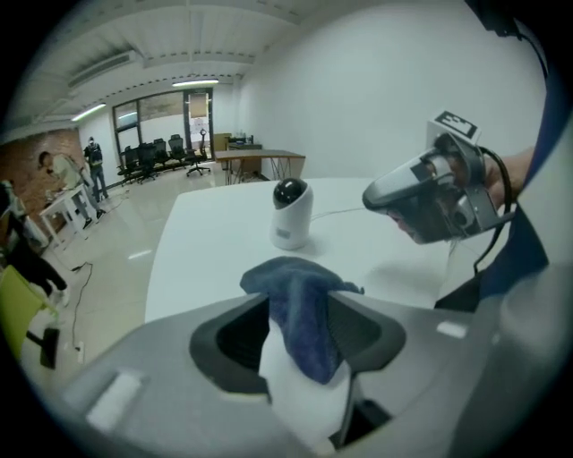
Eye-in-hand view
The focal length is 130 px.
Input: Which is the far one, pixel (212, 123) or pixel (329, 258)?
Output: Pixel (212, 123).
Input: Of pixel (220, 240) and pixel (218, 165), which is a longer way from the camera?
Output: Pixel (218, 165).
Input: Give me the direct distance from pixel (212, 123) to pixel (190, 286).
Output: 519.3 centimetres.
Input: Give me the direct distance from pixel (346, 173) to pixel (220, 240).
Output: 119.9 centimetres.
Input: Quick one: depth of pixel (190, 286)?
Output: 14.7 centimetres.
Input: How far is pixel (346, 173) from me, looking through this camera?
Output: 112.0 centimetres.
Input: How far is pixel (368, 153) from where the picture was taken?
Output: 89.9 centimetres.
